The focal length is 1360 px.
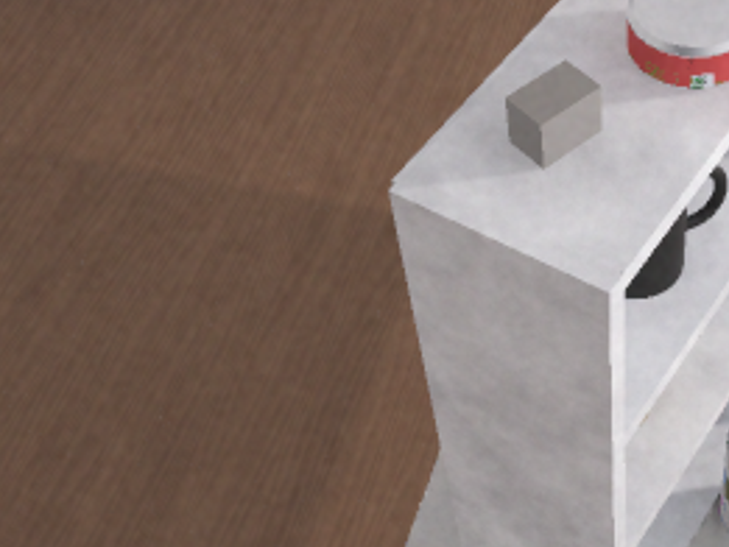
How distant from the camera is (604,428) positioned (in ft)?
2.794

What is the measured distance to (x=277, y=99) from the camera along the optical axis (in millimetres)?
2685

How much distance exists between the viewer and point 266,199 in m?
2.523

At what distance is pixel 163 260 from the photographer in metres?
2.467

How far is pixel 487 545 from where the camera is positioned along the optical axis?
1117 mm

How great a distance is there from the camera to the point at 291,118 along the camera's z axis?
264.6cm
